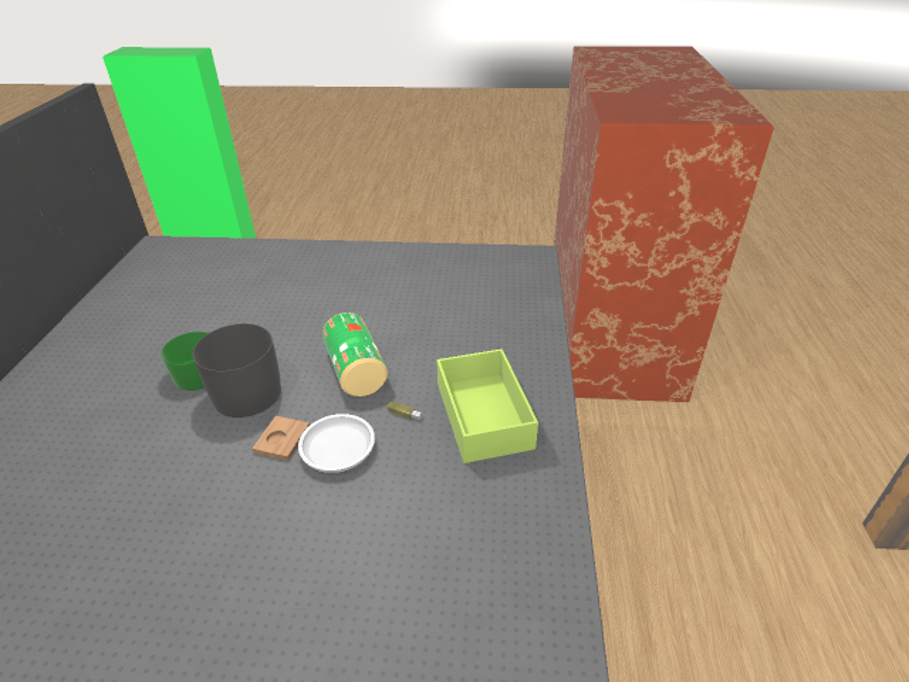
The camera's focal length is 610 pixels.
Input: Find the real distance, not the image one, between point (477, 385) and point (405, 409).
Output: 4 in.
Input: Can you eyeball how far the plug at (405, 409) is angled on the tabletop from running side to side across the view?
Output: 26 deg.
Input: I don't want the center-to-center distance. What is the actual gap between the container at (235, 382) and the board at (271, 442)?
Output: 1 in.
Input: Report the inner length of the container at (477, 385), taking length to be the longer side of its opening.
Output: 6 in.
